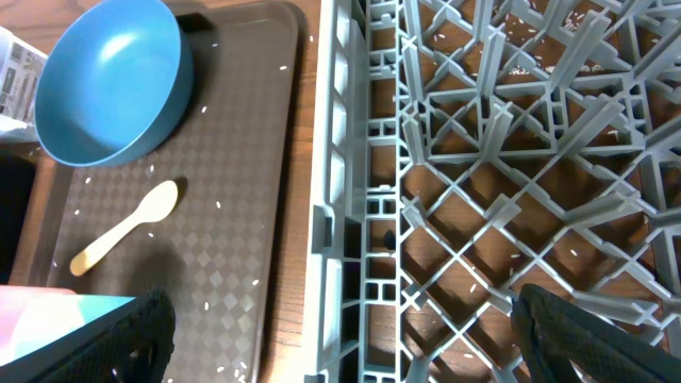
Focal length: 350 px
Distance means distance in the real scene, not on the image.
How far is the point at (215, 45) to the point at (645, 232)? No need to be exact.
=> Approximately 17 inches
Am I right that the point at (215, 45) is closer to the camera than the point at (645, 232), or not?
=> No
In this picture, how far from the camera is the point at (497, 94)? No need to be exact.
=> Approximately 11 inches
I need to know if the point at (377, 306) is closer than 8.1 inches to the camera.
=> No
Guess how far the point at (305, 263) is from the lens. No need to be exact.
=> Approximately 12 inches
